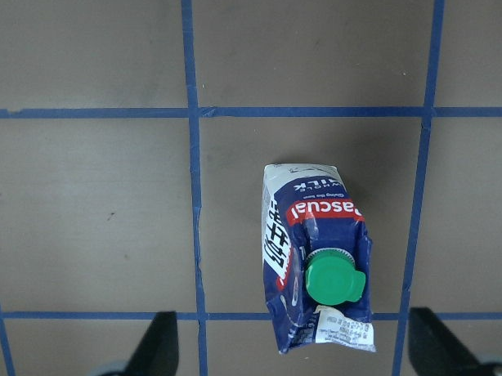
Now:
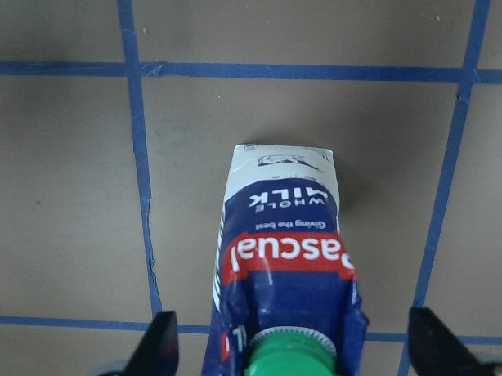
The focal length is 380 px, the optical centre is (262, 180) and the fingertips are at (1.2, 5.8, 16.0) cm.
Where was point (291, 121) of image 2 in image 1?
[306, 146]
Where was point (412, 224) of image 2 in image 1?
[397, 221]
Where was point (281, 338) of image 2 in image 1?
[325, 252]
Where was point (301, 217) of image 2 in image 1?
[329, 192]
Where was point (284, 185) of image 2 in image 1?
[313, 179]
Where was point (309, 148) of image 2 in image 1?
[320, 164]
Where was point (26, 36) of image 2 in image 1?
[118, 91]
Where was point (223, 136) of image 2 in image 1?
[257, 159]
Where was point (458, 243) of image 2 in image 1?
[432, 235]
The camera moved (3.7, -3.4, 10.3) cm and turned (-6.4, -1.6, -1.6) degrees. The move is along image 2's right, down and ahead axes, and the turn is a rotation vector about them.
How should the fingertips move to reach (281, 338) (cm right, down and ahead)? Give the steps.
Same point in image 1: (325, 252)
Lens distortion: small
With the camera's turn undone = (325, 252) rotated by (6.4, 1.6, 1.6) degrees = (334, 211)
Shift in y = 211 - 338 = -127 px
Pixels from centre = 211 - 180 = 31 px
Depth = (focal length × move down - pixels from centre × move ahead) / shift = (380 × (-3.4) - 31 × 10.3) / (-127) = (-1292 - 319.3) / (-127) = -1611.3 / (-127) = 12.7 cm
Right of the camera = (x - centre x) × depth / focal length = (281 - 262) × 12.7 / 380 = 0.6 cm
Down from the camera = (y - centre y) × depth / focal length = (338 - 180) × 12.7 / 380 = 5.3 cm
Offset = (right, down, depth) - fingertips = (0.6, 5.3, 12.7) - (1.2, 5.8, 16.0) = (-0.6, -0.5, -3.3) cm
Would closing now pinch that exact spot? maybe
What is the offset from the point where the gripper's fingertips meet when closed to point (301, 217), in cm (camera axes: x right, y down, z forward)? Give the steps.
Same point in image 1: (329, 192)
Lens distortion: small
With the camera's turn undone = (329, 192) rotated by (6.4, 1.6, 1.6) degrees = (340, 151)
Shift in y = 151 - 217 = -66 px
Pixels from centre = 151 - 180 = -29 px
Depth = (focal length × move down - pixels from centre × move ahead) / shift = (380 × (-3.4) - (-29) × 10.3) / (-66) = (-1292 - (-298.7)) / (-66) = -993.3 / (-66) = 15.0 cm
Right of the camera = (x - centre x) × depth / focal length = (301 - 262) × 15.0 / 380 = 1.5 cm
Down from the camera = (y - centre y) × depth / focal length = (217 - 180) × 15.0 / 380 = 1.5 cm
Offset = (right, down, depth) - fingertips = (1.5, 1.5, 15.0) - (1.2, 5.8, 16.0) = (0.3, -4.3, -1.0) cm
Would closing now pinch that exact spot? no
